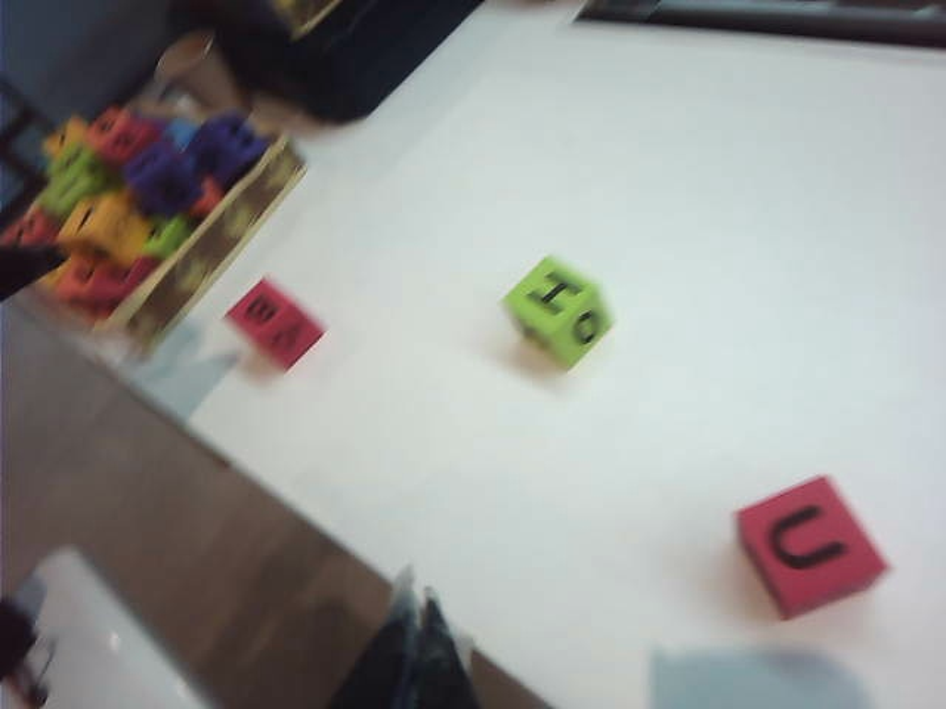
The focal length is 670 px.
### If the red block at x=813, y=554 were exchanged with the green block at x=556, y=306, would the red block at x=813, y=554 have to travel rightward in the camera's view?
no

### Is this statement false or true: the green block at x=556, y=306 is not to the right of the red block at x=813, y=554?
true

